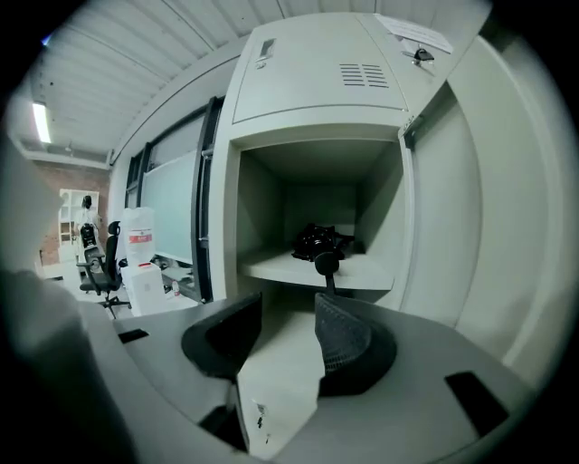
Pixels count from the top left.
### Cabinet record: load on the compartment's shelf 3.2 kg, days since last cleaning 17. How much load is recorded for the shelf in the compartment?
The recorded load on the compartment's shelf is 3.2 kg.

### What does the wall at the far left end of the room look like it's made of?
Reddish-brown brick

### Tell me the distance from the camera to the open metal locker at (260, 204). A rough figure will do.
Approximately 36 cm

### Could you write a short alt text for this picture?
A gripper reaches toward a pale cabinet compartment with a shiny black item inside, in a room with an office chair in the background.

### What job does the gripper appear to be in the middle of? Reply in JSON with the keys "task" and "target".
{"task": "reaching into an open compartment, perhaps to pick up or put down an item", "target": "shiny black object"}

